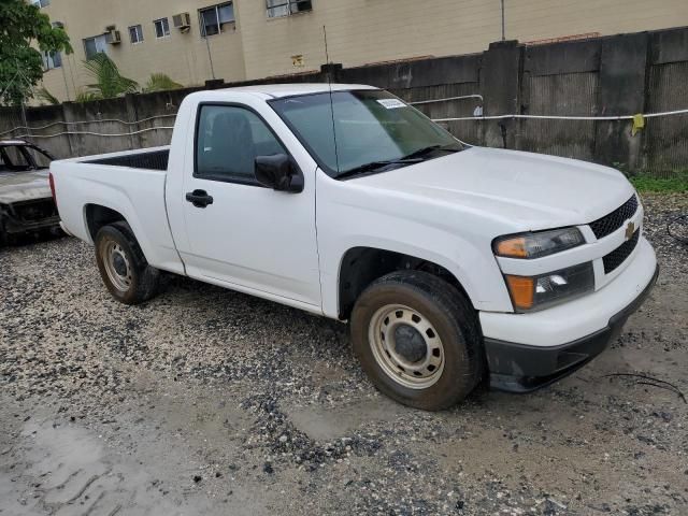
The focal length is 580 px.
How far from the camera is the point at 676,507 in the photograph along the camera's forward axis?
259cm

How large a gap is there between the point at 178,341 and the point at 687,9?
11.3 meters

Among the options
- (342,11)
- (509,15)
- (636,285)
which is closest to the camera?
(636,285)

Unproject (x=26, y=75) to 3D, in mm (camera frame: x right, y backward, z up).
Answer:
(-7526, -13859, 4317)

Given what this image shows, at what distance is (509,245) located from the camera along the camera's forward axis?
283cm

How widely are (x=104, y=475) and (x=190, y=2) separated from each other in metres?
19.8

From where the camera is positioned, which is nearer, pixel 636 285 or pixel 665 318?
pixel 636 285

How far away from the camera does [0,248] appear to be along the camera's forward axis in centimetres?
821

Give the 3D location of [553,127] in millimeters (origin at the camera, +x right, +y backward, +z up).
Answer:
(2912, -8148, 1819)

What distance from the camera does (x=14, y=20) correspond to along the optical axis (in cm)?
1204

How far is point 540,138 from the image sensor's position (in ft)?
27.2

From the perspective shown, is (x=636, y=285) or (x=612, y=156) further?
(x=612, y=156)

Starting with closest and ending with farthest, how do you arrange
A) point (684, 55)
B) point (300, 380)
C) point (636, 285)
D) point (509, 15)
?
point (636, 285) → point (300, 380) → point (684, 55) → point (509, 15)

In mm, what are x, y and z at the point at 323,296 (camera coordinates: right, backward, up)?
(-132, -3684, -240)

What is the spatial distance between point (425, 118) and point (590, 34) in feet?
30.2

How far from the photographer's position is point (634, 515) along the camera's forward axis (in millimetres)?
2564

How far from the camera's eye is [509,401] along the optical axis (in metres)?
3.51

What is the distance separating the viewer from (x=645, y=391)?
3.45 m

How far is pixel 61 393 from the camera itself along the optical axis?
4027 millimetres

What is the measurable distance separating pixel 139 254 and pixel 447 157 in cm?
289

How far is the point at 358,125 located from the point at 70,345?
294 centimetres

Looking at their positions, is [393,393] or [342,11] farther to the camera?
[342,11]

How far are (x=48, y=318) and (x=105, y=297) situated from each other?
0.59m
